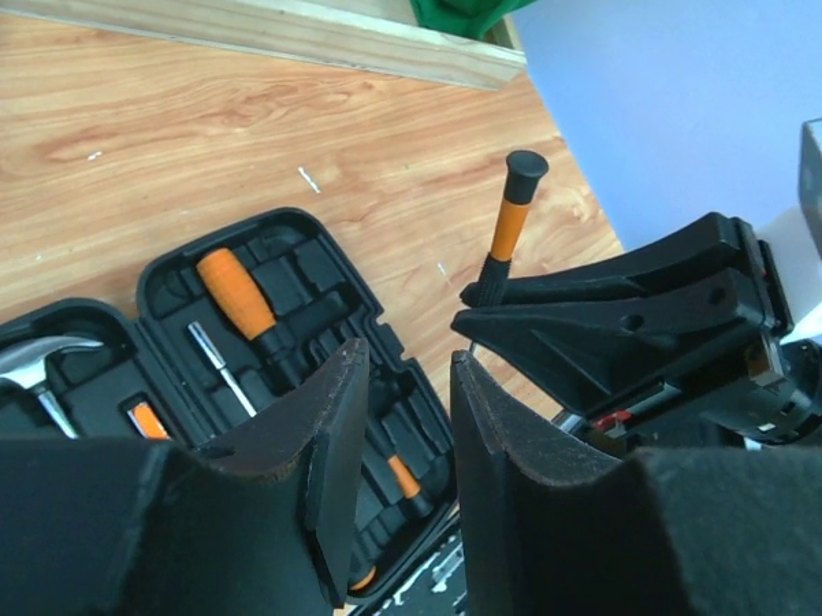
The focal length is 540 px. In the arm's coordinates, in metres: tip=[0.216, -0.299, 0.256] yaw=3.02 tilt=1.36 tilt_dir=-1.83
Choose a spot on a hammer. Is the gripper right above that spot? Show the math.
Hammer: at (17, 363)
Spot straight below the gripper: (203, 457)
Offset right in the image ≈ -0.109 m
Offset up in the image ≈ 0.034 m
Image right, in the arm's axes = (cos(yaw), sin(yaw)) = (cos(3.02), sin(3.02)) = (-0.993, 0.121)
Image up, in the arm's axes = (-sin(yaw), cos(yaw)) = (-0.121, -0.993)
Move = offset right * image right + offset up * image up = -0.109 * (-0.993, 0.121) + 0.034 * (-0.121, -0.993) = (0.104, -0.047) m
Target = tip + move = (0.216, -0.299) + (0.104, -0.047) = (0.320, -0.346) m
Length of the move = sqrt(0.104^2 + (-0.047)^2) = 0.114 m
Lined up (within 0.02 m)? 0.114 >= 0.02, so no
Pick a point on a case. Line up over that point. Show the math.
Case: at (148, 362)
Spot straight below the gripper: (203, 457)
Offset right in the image ≈ -0.047 m
Offset up in the image ≈ 0.045 m
Image right, in the arm's axes = (cos(yaw), sin(yaw)) = (cos(3.02), sin(3.02)) = (-0.993, 0.121)
Image up, in the arm's axes = (-sin(yaw), cos(yaw)) = (-0.121, -0.993)
Move = offset right * image right + offset up * image up = -0.047 * (-0.993, 0.121) + 0.045 * (-0.121, -0.993) = (0.041, -0.050) m
Target = tip + move = (0.216, -0.299) + (0.041, -0.050) = (0.257, -0.349) m
Length of the move = sqrt(0.041^2 + (-0.050)^2) = 0.065 m
Lined up before the move (within 0.02 m)? 0.065 >= 0.02, so no
